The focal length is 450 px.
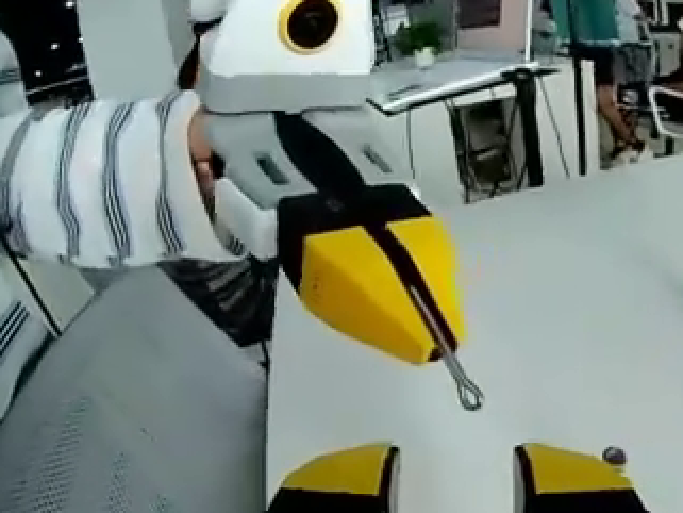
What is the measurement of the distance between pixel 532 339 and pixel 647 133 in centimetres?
220.6

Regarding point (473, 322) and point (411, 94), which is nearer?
point (473, 322)

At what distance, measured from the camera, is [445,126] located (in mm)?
1717

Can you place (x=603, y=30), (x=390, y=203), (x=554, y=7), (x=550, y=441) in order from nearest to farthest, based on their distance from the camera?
(x=390, y=203), (x=550, y=441), (x=603, y=30), (x=554, y=7)

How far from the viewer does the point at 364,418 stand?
0.339 metres

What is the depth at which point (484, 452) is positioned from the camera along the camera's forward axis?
0.903 ft

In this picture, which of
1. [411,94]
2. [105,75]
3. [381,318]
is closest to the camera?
[381,318]

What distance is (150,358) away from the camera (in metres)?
0.338

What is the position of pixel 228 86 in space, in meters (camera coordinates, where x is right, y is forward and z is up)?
(-0.048, 0.171, 0.068)

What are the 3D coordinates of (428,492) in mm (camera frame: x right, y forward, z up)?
(50, 261, -154)

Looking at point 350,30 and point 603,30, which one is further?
point 603,30

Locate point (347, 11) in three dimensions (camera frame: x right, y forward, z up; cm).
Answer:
(-0.1, 16.9, 10.1)

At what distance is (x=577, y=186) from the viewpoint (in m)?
0.603

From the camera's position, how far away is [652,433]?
0.765 ft

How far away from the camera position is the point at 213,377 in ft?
1.244

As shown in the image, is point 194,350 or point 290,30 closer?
point 290,30

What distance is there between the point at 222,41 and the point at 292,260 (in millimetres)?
93

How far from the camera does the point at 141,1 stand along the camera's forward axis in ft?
11.482

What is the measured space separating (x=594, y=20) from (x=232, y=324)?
177.2 centimetres

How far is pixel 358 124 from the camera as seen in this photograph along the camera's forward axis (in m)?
0.198

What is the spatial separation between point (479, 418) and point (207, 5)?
308mm

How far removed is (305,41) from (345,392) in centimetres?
28.6

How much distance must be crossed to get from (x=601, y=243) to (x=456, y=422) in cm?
29.2
